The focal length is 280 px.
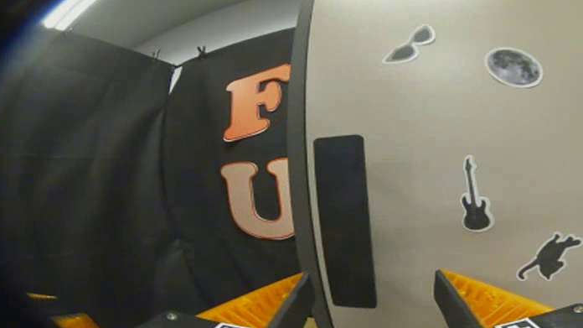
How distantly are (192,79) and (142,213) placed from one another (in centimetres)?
73.3

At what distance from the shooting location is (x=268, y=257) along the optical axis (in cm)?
87.9

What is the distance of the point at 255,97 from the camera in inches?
39.96

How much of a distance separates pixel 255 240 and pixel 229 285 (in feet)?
0.752

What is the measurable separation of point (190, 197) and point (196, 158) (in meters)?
0.181

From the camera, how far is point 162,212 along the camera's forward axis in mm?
1070

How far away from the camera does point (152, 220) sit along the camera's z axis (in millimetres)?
1066

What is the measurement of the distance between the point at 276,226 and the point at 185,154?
0.542 meters

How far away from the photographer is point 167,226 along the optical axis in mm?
1040

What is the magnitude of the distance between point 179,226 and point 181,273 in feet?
0.705

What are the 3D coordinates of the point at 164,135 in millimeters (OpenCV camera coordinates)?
(-620, -153, 1176)

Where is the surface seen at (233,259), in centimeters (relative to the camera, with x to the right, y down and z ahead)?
(-23.0, 38.0, 90.3)

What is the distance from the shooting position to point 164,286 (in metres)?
0.975

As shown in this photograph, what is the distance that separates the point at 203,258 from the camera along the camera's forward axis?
0.933 meters

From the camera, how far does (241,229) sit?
3.060ft

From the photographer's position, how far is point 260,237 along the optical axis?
2.953ft

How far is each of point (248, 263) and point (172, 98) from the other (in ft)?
3.098

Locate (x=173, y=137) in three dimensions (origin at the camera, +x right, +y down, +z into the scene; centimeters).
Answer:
(-55.2, -13.8, 114.6)
